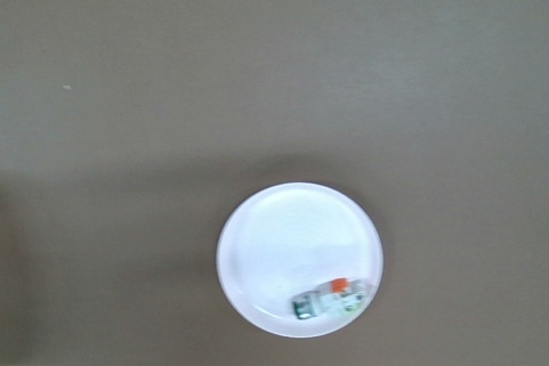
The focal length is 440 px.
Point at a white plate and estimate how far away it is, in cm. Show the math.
Pixel: (298, 236)
Edge pixels: (217, 259), (381, 259)
Span in pixels = 381 - 217 = 164 px
Physical span ~ 18.7 cm
Distance from the camera = focal length * physical span / span in pixels = 440 * 18.7 / 164 = 50.2 cm
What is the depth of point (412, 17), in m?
0.438
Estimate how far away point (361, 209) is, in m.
0.483
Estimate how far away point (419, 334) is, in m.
0.533
